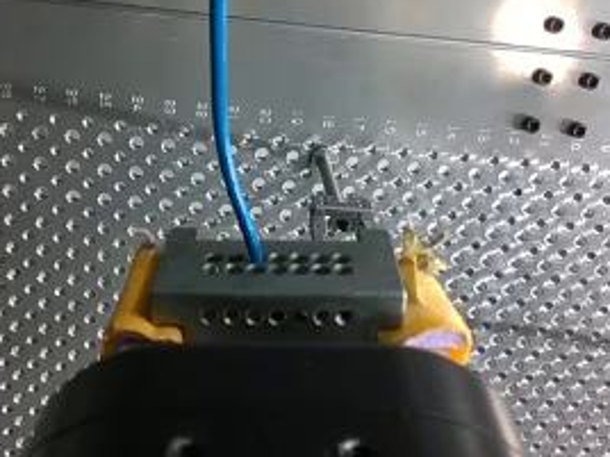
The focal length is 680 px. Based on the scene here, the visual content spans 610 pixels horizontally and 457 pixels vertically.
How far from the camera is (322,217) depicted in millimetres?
328

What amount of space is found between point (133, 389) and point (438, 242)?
394mm

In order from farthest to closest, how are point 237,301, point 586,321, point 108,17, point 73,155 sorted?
point 586,321 → point 73,155 → point 108,17 → point 237,301

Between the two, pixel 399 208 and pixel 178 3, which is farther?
pixel 399 208

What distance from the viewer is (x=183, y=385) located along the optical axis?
8.1 cm

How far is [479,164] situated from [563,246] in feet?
0.283

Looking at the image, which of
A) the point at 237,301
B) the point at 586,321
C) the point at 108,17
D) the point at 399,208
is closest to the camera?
the point at 237,301

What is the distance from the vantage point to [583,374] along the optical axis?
51.3 centimetres

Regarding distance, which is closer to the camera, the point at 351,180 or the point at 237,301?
the point at 237,301

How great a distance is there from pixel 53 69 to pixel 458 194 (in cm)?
27.0

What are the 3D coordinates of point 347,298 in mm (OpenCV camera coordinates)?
(7, 12, 118)

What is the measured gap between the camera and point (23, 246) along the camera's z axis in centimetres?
45.0

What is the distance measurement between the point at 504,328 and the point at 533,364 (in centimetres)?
4.0

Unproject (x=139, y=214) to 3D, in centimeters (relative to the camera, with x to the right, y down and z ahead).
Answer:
(-11.0, -0.9, 44.8)

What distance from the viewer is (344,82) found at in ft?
1.398

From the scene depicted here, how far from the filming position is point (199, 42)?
411mm

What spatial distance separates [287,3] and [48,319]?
0.268 metres

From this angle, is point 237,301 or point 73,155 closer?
point 237,301

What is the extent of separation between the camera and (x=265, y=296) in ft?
0.384

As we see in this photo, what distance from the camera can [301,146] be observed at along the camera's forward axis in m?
0.439

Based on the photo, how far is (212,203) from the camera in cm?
44.7

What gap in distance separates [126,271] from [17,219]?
79 millimetres

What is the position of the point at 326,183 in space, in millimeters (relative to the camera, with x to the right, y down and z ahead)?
(12, -26, 394)
